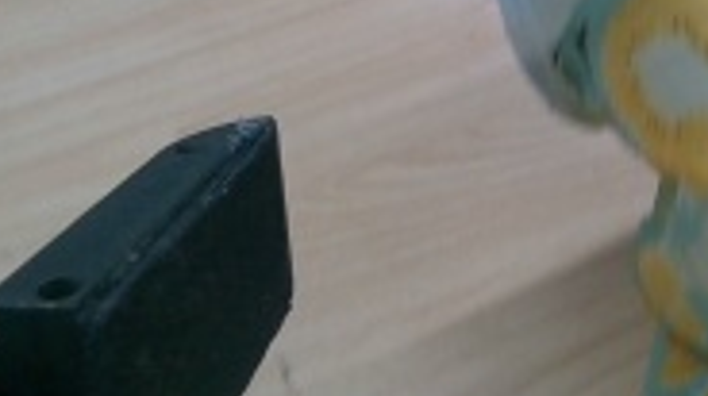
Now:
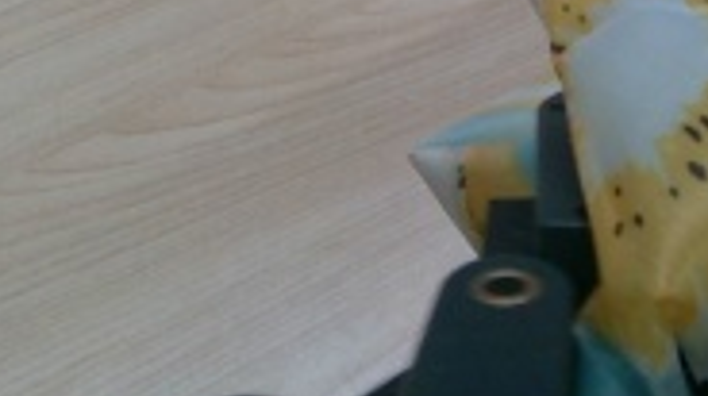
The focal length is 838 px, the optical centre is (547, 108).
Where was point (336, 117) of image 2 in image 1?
[570, 159]
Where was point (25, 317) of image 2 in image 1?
[334, 285]
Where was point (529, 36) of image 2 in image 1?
out of view
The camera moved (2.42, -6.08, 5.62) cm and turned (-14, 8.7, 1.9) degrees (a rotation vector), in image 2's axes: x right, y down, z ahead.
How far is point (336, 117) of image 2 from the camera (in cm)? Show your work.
In image 1: (570, 159)
Lens distortion: small
Corrected for the turn = (570, 159) rotated by (14, -8.7, -1.9) degrees = (439, -47)
Parallax in y = -47 - 117 = -164 px
Pixels from centre = -47 - 108 = -155 px
Depth = (focal length · move down - pixels from centre · move ahead) / parallax = (838 · (-6.08) - (-155) · 5.62) / (-164) = (-5095.04 - (-871.1)) / (-164) = -4223.94 / (-164) = 25.8 cm
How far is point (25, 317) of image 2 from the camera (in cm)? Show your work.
In image 1: (334, 285)
Lens distortion: small
Corrected for the turn = (334, 285) rotated by (14, -8.7, -1.9) degrees = (201, 90)
Parallax in y = 90 - 317 = -227 px
Pixels from centre = 90 - 108 = -18 px
Depth = (focal length · move down - pixels from centre · move ahead) / parallax = (838 · (-6.08) - (-18) · 5.62) / (-227) = (-5095.04 - (-101.16)) / (-227) = -4993.88 / (-227) = 22.0 cm
